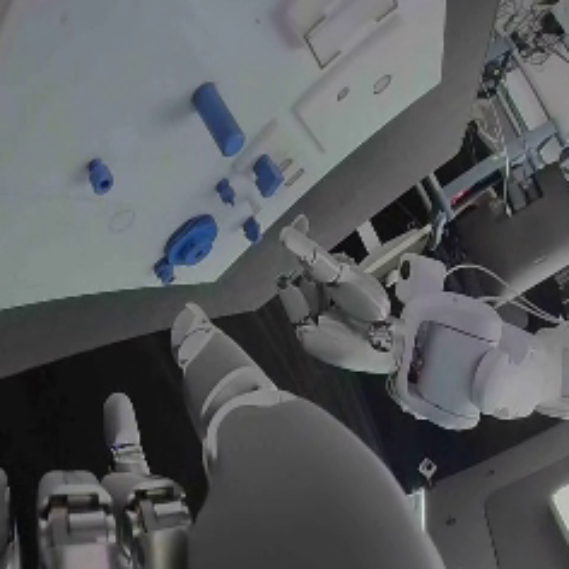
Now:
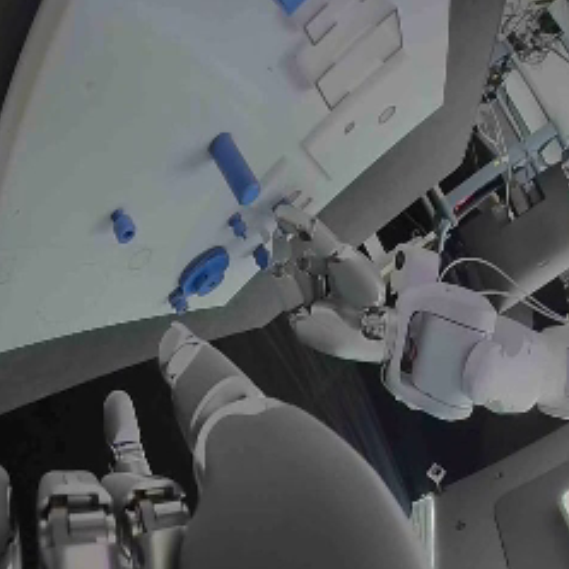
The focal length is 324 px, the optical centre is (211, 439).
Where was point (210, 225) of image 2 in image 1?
[197, 189]
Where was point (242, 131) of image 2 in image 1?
[227, 81]
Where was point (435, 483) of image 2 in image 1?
[425, 478]
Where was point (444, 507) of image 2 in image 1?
[435, 502]
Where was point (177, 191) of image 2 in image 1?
[159, 145]
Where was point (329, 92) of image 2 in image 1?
[320, 50]
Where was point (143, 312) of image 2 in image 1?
[128, 281]
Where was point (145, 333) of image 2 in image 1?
[131, 306]
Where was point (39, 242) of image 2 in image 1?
[12, 190]
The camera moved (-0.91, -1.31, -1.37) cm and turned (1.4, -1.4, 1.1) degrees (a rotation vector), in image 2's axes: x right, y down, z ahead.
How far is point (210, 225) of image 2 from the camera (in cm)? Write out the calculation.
Same point in image 1: (197, 189)
Lens distortion: too large to triangulate
Depth ≈ 27.5 cm
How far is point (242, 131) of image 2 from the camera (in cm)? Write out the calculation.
Same point in image 1: (227, 81)
Lens distortion: too large to triangulate
Depth ≈ 17.4 cm
